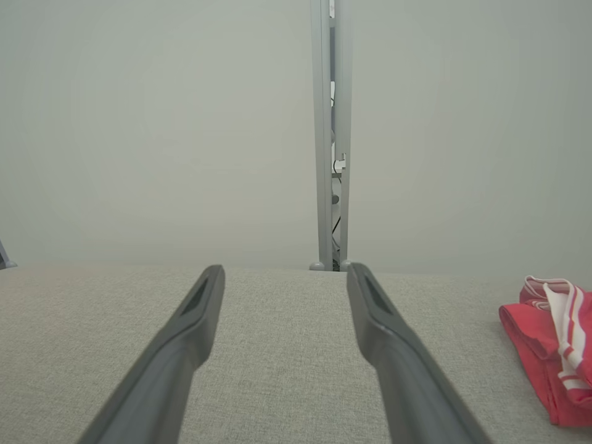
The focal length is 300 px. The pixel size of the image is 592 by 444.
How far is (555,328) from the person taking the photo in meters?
0.251

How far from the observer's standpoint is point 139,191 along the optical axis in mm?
716

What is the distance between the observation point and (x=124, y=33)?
587mm

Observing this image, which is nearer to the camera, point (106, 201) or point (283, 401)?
point (283, 401)

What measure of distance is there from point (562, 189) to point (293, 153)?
1.769 ft

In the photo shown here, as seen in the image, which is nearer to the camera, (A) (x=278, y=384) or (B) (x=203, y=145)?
(A) (x=278, y=384)

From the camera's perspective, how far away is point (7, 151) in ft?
2.345

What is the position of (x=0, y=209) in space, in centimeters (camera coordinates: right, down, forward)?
(-83.0, -3.4, 78.9)

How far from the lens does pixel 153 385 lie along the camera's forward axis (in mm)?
64

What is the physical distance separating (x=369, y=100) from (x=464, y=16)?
20.6cm

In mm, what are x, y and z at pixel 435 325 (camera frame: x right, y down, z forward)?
(145, 108, 323)

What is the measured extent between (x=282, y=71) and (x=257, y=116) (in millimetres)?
99

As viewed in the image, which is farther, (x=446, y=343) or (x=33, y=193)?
(x=33, y=193)

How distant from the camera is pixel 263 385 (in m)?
0.253

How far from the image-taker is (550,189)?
0.613 metres

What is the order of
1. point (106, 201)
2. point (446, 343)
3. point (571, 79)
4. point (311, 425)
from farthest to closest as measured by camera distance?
1. point (106, 201)
2. point (571, 79)
3. point (446, 343)
4. point (311, 425)

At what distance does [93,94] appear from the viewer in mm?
638

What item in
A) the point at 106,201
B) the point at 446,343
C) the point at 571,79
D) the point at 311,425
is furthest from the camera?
the point at 106,201

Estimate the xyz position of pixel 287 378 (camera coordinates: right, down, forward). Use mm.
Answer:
(-8, 134, 260)

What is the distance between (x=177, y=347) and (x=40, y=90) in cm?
86.4

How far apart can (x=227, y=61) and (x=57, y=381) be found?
0.574 m

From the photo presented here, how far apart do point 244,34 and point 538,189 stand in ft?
2.147

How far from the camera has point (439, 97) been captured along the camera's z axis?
58.4 centimetres
